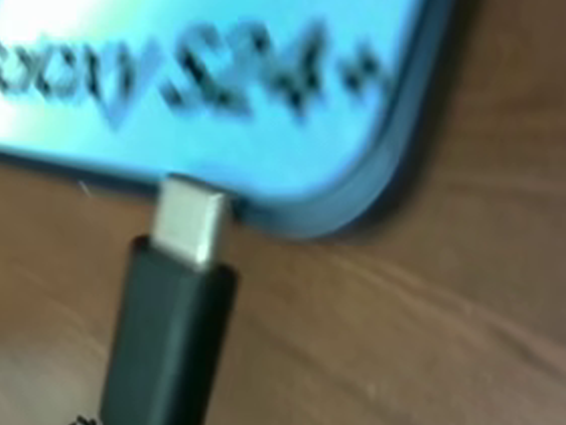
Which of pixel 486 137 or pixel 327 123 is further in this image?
pixel 486 137

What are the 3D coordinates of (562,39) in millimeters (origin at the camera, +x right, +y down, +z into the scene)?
(150, -95, 403)

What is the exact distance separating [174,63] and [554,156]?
0.35m

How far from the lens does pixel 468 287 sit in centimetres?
39.0

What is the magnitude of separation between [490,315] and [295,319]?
125 mm

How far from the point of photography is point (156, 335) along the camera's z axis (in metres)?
0.07

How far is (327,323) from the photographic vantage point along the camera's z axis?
1.430 feet

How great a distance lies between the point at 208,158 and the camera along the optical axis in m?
0.06

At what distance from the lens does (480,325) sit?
380 millimetres

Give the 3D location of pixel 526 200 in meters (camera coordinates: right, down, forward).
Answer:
(0.126, -0.006, 0.386)

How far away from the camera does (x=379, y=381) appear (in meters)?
0.40

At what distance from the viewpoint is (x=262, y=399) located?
44.8 centimetres

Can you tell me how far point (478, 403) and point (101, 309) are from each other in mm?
341

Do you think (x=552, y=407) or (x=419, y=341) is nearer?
(x=552, y=407)

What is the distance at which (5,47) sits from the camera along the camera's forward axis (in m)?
0.09

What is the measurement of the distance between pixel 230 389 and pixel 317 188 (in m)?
0.43

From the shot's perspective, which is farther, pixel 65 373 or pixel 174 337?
pixel 65 373

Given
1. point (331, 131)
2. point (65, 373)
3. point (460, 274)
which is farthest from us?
point (65, 373)

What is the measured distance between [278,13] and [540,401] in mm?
332

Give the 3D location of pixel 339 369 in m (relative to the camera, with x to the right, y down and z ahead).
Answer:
(0.033, 0.097, 0.421)

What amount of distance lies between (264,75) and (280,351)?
402mm

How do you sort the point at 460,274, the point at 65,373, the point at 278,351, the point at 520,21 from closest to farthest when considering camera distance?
the point at 460,274 → the point at 520,21 → the point at 278,351 → the point at 65,373

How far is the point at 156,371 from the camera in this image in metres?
0.07
